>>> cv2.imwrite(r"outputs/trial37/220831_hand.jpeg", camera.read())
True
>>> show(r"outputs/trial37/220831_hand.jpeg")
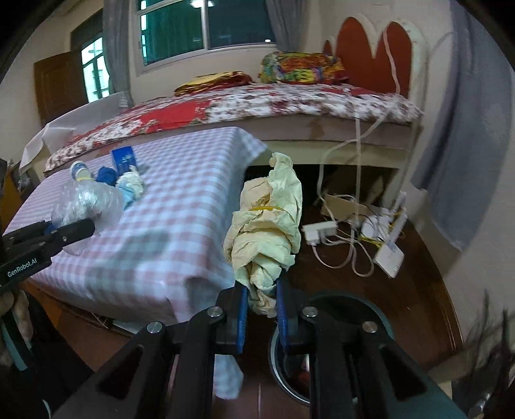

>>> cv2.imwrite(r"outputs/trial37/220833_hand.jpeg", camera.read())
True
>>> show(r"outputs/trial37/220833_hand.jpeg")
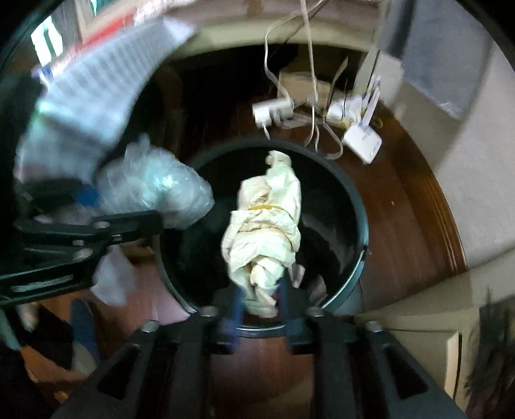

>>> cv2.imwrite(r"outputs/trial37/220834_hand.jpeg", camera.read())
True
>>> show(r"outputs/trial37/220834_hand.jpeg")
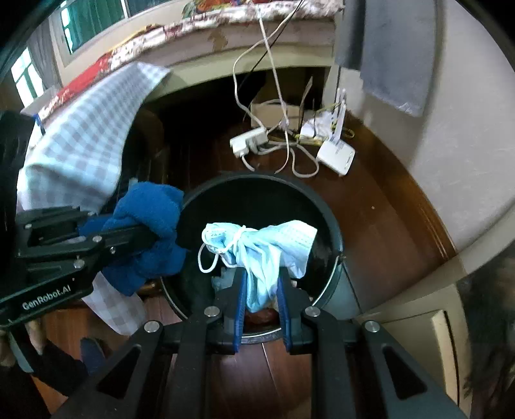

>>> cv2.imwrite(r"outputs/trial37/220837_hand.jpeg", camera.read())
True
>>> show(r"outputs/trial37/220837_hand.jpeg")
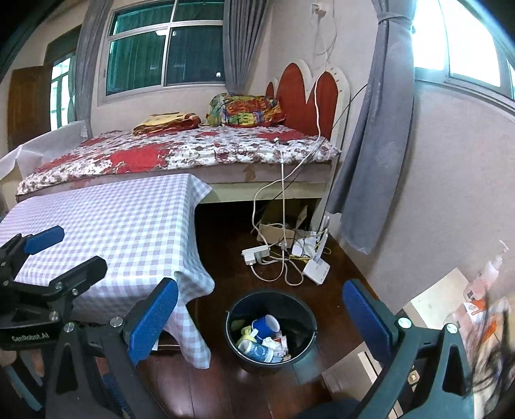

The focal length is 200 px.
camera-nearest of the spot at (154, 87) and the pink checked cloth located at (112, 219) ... the pink checked cloth located at (112, 219)
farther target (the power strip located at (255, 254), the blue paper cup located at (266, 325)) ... the power strip
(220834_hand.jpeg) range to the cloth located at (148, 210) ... 122 millimeters
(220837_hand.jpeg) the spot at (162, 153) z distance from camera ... 737 millimeters
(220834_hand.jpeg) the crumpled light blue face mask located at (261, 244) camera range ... 121 millimeters
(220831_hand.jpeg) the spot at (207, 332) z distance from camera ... 65 millimeters
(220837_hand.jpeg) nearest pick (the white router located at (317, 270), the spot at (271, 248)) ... the white router located at (317, 270)
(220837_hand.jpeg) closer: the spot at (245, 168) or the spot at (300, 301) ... the spot at (300, 301)
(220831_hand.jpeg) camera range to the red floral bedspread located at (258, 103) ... 552 millimeters
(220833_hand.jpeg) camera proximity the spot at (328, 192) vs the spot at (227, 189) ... the spot at (328, 192)
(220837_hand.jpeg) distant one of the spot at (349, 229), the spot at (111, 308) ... the spot at (349, 229)
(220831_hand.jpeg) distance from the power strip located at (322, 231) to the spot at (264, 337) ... 451 millimeters
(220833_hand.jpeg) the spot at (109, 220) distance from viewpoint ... 91 millimeters
